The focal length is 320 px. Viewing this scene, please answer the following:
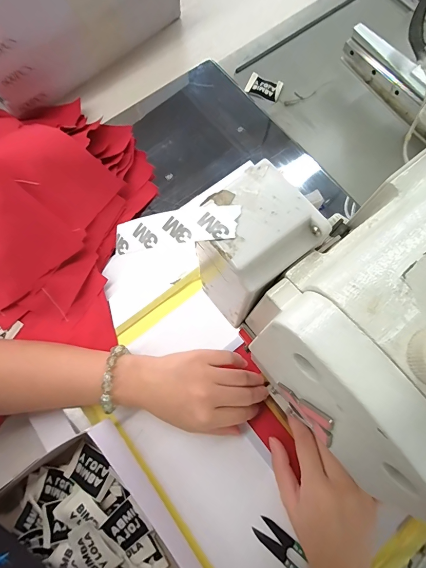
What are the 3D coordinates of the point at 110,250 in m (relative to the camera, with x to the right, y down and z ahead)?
(-0.125, -0.041, 0.390)

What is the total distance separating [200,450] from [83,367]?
0.15m

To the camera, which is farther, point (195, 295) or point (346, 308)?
point (195, 295)

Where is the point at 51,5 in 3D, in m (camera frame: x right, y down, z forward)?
(-0.193, -0.331, 0.384)

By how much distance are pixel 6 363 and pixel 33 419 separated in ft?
0.27

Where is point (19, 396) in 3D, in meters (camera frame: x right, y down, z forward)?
(-0.183, 0.106, 0.305)

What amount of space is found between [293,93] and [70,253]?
0.38m

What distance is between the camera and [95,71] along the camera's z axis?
19.30 inches

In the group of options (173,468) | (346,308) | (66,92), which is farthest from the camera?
(66,92)

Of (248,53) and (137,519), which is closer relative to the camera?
(137,519)

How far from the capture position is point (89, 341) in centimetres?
37.2

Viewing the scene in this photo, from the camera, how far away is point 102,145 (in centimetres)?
41.1

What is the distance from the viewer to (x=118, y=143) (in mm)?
421

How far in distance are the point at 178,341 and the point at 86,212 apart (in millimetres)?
185

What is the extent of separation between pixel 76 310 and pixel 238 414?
0.21m

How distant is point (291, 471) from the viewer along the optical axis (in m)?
0.31

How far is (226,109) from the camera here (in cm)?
44.9

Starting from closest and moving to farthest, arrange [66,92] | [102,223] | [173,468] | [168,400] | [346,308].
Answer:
[346,308], [168,400], [173,468], [102,223], [66,92]

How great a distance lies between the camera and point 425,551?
1.023ft

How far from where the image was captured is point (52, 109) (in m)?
0.47

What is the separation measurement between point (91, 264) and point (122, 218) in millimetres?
69

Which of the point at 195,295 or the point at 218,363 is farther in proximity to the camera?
the point at 195,295

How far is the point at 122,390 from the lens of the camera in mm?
312
